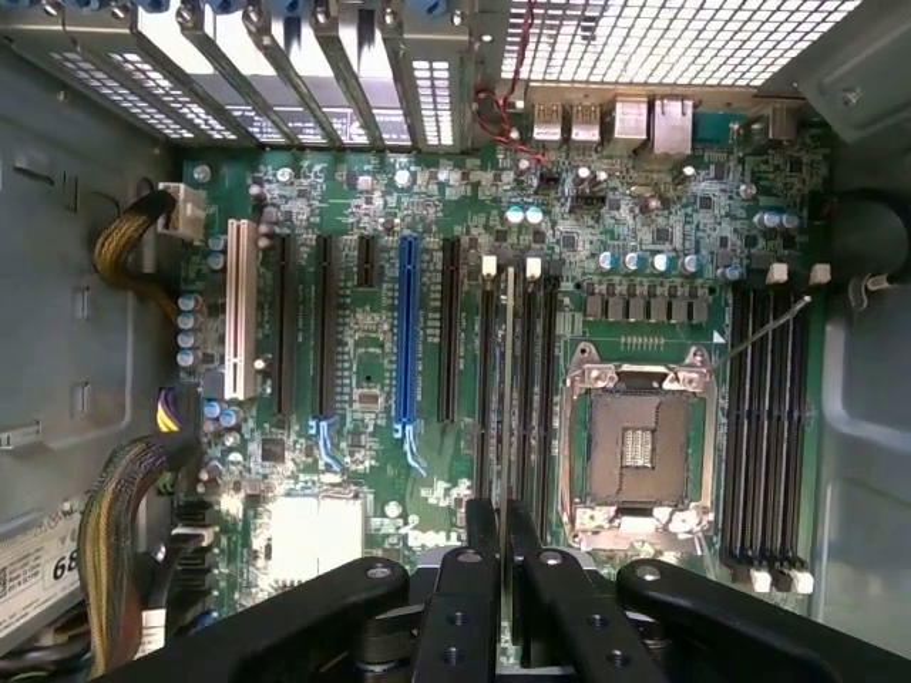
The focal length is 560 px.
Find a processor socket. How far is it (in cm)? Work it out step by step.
Position in the image: (636, 443)
Endpoints: (633, 544), (640, 364)
Span in the image = √((640 - 633)² + (544 - 364)²) = 180 px
Real span ≈ 8.9 cm
Distance = focal length × real span / span in the image = 560 × 8.9 / 180 = 27.7 cm
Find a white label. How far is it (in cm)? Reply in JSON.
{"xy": [41, 568], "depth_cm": 20.5}
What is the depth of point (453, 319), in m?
0.274
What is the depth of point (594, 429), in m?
0.277
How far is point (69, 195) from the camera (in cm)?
20.9
